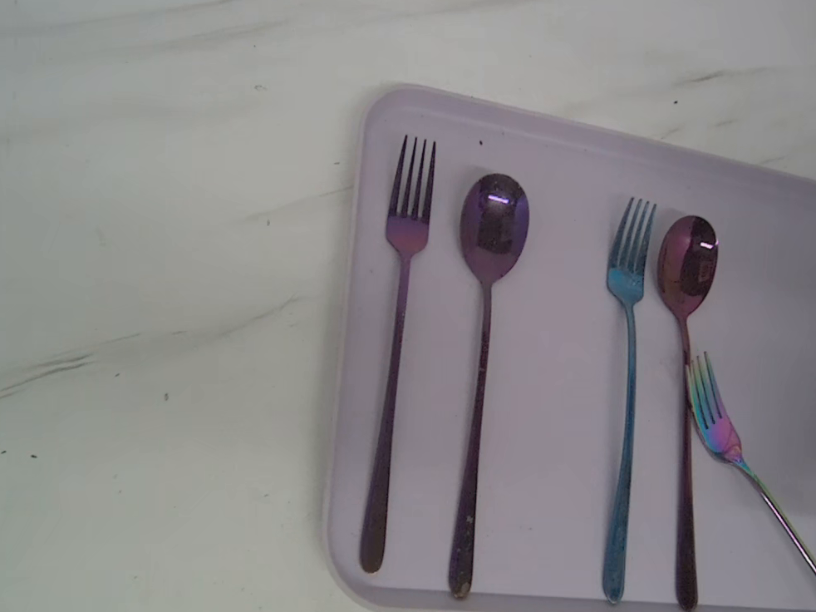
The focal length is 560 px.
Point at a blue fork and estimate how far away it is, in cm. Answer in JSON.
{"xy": [630, 247], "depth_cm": 33.8}
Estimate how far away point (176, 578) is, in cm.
24.4
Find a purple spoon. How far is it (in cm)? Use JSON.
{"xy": [497, 199], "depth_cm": 30.4}
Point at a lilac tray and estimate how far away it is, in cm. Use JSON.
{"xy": [807, 327], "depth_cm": 35.9}
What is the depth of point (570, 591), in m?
0.283
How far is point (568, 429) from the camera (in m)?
0.302
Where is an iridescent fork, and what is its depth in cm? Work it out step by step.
Pixel: (408, 199)
Opposite edges: (364, 570), (418, 140)
Apparent span = sqrt((418 - 364)^2 + (570 - 140)^2) = 433 px
True span ≈ 22.1 cm
Depth = focal length * true span / apparent span = 560 * 22.1 / 433 = 28.6 cm
